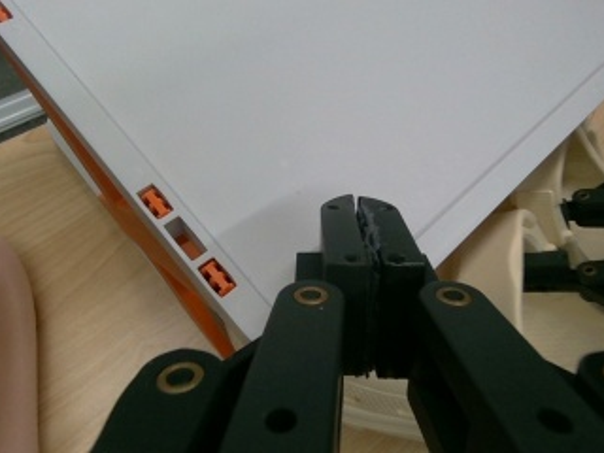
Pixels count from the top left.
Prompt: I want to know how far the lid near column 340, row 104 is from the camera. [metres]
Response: 0.129 metres

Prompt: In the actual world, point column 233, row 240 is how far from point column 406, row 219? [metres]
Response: 0.049 metres

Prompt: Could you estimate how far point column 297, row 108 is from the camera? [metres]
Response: 0.126 metres

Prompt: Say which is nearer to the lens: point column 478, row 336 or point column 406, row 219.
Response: point column 478, row 336

